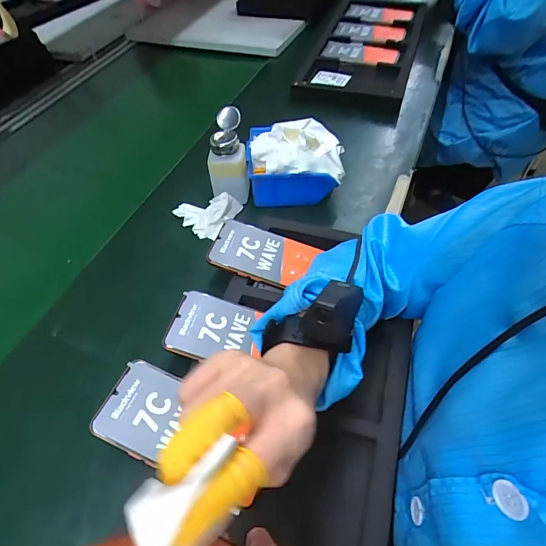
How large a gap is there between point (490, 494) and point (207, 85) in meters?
1.15

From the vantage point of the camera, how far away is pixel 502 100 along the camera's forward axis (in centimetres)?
83.8

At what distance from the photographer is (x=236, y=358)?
22.4 cm

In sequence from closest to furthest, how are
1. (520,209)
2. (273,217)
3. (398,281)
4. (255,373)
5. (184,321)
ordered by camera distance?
(255,373) < (520,209) < (398,281) < (184,321) < (273,217)

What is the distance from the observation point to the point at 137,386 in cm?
35.6

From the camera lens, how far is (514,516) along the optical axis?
0.662 ft

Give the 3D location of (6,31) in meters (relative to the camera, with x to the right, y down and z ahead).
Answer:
(-0.620, -0.563, 0.864)

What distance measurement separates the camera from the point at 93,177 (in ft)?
5.43

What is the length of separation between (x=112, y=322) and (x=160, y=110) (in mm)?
1052

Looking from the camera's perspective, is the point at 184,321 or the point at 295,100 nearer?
the point at 184,321

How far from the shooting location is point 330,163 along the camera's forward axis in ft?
1.71

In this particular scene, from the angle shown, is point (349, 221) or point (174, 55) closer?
point (349, 221)

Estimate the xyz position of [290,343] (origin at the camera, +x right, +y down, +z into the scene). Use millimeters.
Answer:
(13, 55, 289)

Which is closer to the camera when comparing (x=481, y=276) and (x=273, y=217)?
(x=481, y=276)

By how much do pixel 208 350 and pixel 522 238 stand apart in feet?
0.96

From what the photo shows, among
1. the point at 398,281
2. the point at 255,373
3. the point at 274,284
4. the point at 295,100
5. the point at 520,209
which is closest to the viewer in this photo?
the point at 255,373

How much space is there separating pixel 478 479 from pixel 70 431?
1.231ft

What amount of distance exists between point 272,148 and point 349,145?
0.19 meters

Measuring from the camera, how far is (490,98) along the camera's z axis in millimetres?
844

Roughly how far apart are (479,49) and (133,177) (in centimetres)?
145.5

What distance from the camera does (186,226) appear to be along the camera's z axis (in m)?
0.55

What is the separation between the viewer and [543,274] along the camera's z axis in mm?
237

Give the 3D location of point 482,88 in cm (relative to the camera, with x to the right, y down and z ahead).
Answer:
(47.4, -41.7, 84.1)
